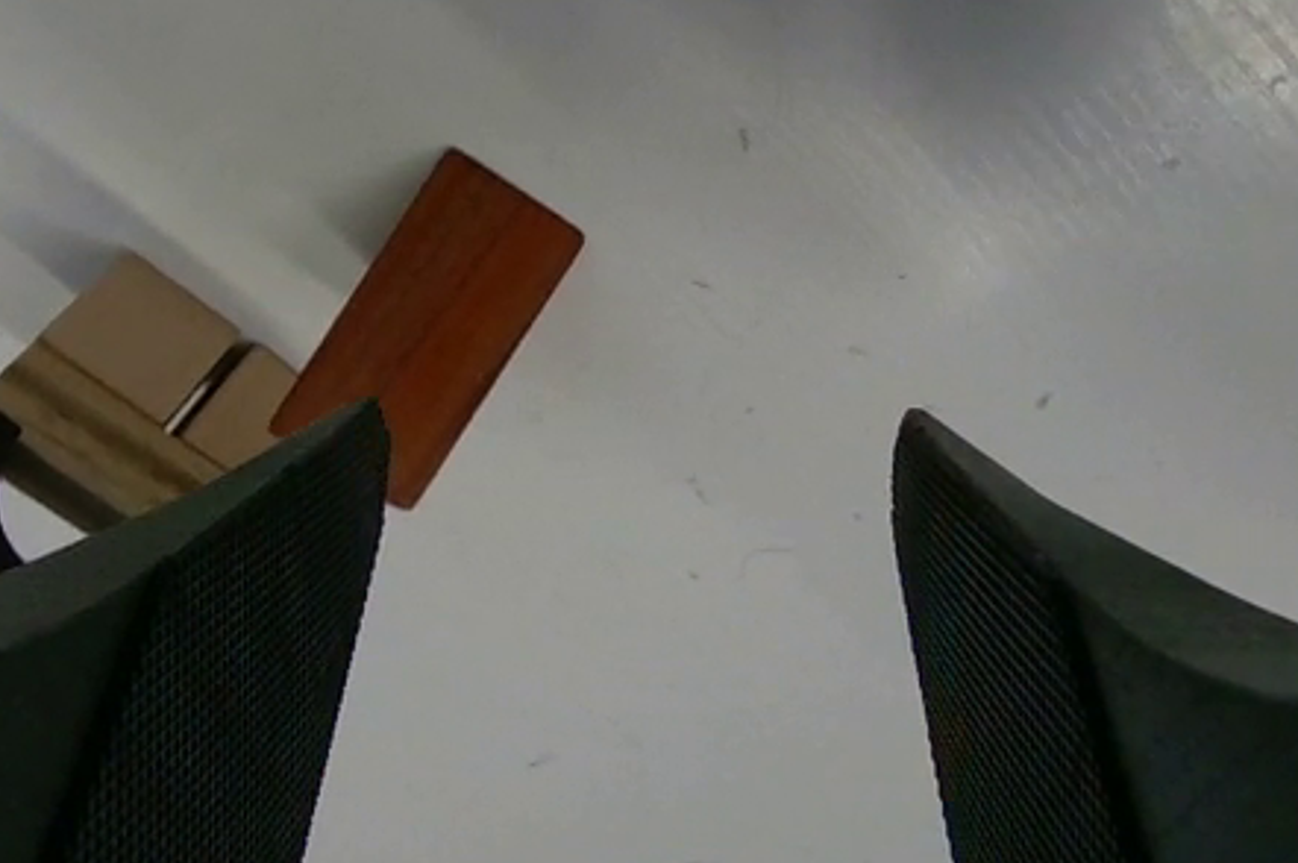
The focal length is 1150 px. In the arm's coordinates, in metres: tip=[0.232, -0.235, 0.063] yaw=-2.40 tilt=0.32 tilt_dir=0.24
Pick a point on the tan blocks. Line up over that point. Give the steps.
Tan blocks: pixel (124, 350)
Where the gripper would land: (749, 172)
Offset right in the picture ~ -0.126 m
Offset up in the picture ~ -0.056 m
Picture right, in the arm's axes = (cos(yaw), sin(yaw)) = (cos(-2.40), sin(-2.40)) = (-0.737, -0.675)
Picture up, in the arm's axes = (-sin(yaw), cos(yaw)) = (0.675, -0.737)
Move = offset right * picture right + offset up * picture up = -0.126 * (-0.737, -0.675) + (-0.056) * (0.675, -0.737) = (0.055, 0.126) m
Goal = tip + move = (0.232, -0.235) + (0.055, 0.126) = (0.287, -0.109) m
Length of the move = sqrt(0.055**2 + 0.126**2) = 0.137 m
Lined up to begin with (within 0.02 m)? 0.137 >= 0.02, so no
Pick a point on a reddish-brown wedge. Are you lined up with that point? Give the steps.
Reddish-brown wedge: pixel (439, 321)
Where the gripper would land: (749, 172)
Offset right in the picture ~ -0.050 m
Offset up in the picture ~ -0.028 m
Picture right, in the arm's axes = (cos(yaw), sin(yaw)) = (cos(-2.40), sin(-2.40)) = (-0.737, -0.675)
Picture up, in the arm's axes = (-sin(yaw), cos(yaw)) = (0.675, -0.737)
Move = offset right * picture right + offset up * picture up = -0.050 * (-0.737, -0.675) + (-0.028) * (0.675, -0.737) = (0.018, 0.054) m
Goal = tip + move = (0.232, -0.235) + (0.018, 0.054) = (0.250, -0.181) m
Length of the move = sqrt(0.018**2 + 0.054**2) = 0.057 m
Lined up (within 0.02 m)? 0.057 >= 0.02, so no
